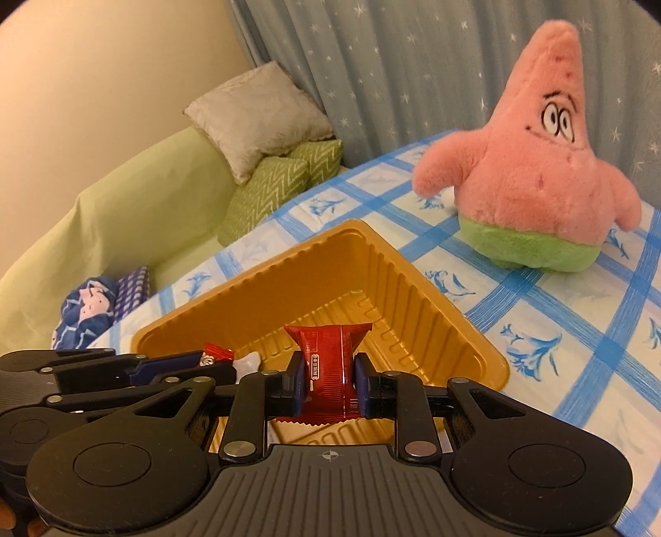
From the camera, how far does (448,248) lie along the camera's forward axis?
32.7cm

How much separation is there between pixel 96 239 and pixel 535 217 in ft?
4.24

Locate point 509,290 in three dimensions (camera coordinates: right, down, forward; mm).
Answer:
(173, 4, 263)

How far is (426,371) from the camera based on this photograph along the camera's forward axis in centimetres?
23.3

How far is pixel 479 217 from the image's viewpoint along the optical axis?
24.4 centimetres

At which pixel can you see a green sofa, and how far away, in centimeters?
(124, 215), 96.1 centimeters

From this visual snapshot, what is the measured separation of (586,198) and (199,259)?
3.840 ft

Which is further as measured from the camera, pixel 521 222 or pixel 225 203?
pixel 225 203

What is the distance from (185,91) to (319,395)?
57.89 inches

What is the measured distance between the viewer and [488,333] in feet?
0.79

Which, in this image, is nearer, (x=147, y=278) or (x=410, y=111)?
(x=410, y=111)

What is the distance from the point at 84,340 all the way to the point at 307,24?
3.977 feet

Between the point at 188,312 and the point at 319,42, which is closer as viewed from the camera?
the point at 188,312

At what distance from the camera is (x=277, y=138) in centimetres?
97.8

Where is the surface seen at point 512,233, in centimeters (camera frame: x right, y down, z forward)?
(15.2, -4.4, 22.3)

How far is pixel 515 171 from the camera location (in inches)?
7.83

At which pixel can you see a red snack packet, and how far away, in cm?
(329, 364), 13.0 cm

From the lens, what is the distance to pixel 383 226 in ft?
1.27

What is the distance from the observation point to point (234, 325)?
30.0cm
